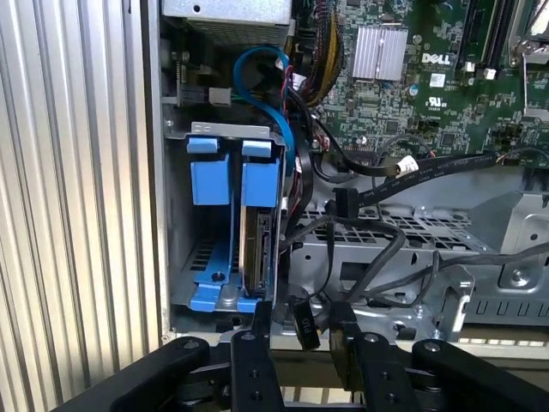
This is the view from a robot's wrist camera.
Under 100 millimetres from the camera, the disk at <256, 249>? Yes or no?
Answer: No.
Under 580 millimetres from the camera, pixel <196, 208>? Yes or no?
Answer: Yes.
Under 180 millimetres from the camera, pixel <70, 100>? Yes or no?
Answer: No.
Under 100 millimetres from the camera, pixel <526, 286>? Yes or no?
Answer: No.
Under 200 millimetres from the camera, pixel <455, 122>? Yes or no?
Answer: No.
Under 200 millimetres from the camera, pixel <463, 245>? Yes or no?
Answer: No.
